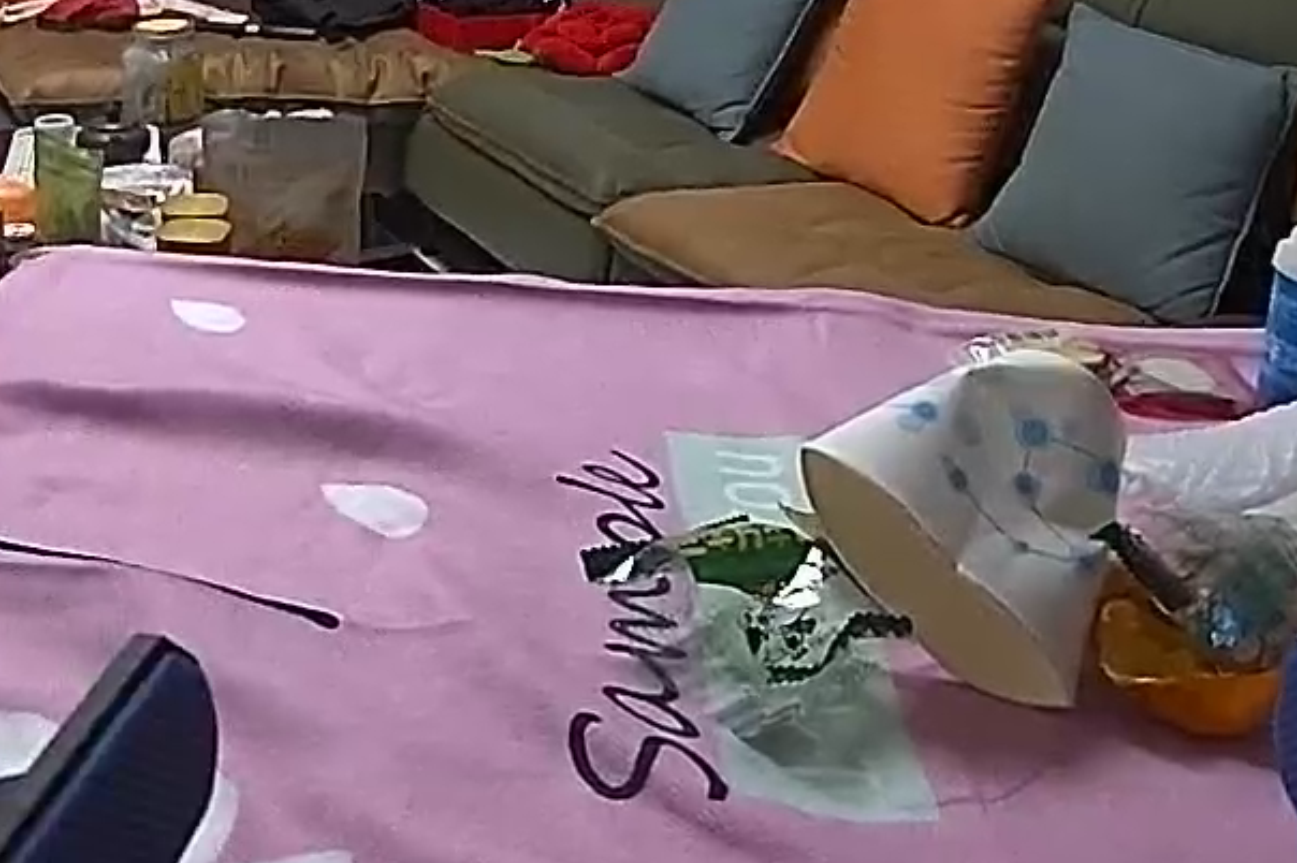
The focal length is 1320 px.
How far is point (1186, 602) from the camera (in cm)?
32.1
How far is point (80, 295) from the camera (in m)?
0.480
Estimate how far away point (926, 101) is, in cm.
204.1
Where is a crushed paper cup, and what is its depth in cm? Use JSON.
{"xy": [965, 501], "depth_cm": 32.6}
